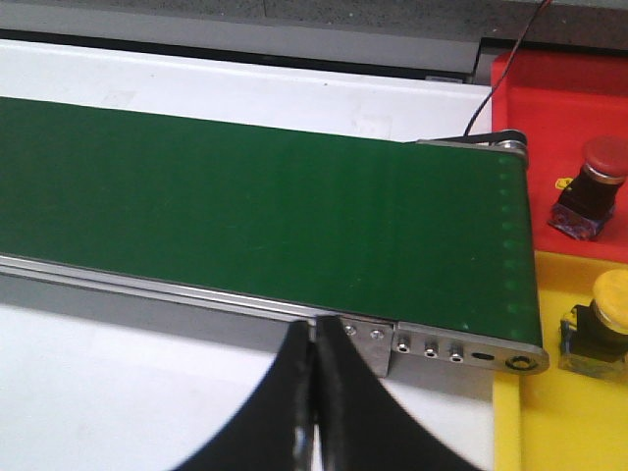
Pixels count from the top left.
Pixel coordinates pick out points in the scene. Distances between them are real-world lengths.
Let me check the distance from point (329,390) to point (590,132).
around 466 mm
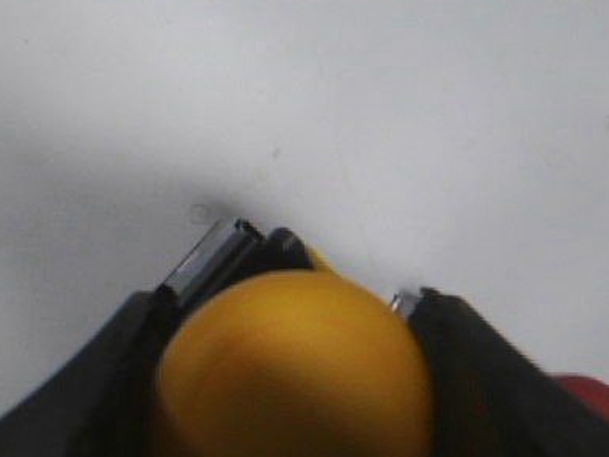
Let me check the distance from point (153,46) to point (22,184).
around 46 mm
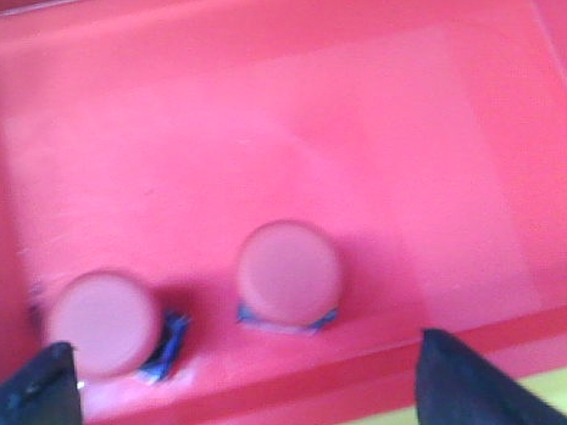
Let me check the distance from point (23,247) to point (205,325).
around 95 mm
